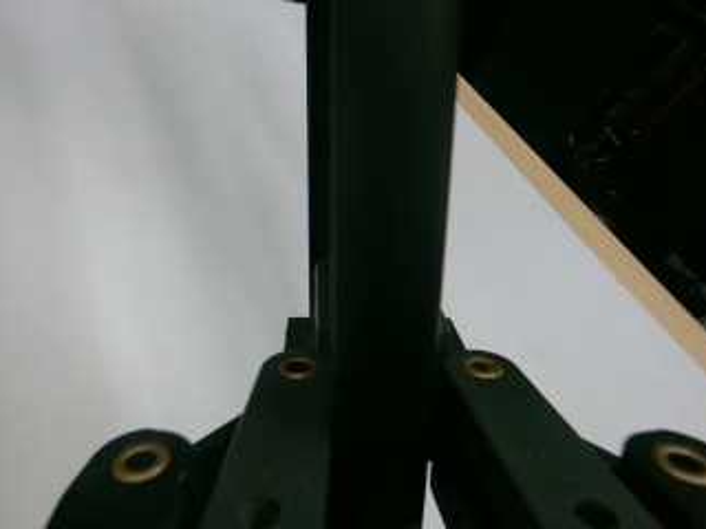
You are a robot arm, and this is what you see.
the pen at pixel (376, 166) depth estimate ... 5.4 centimetres
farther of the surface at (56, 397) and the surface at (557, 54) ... the surface at (557, 54)
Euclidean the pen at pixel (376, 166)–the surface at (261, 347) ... 17.8 centimetres
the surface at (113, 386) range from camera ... 18.1 centimetres
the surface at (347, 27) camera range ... 4.9 centimetres
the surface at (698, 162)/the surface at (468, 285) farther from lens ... the surface at (698, 162)
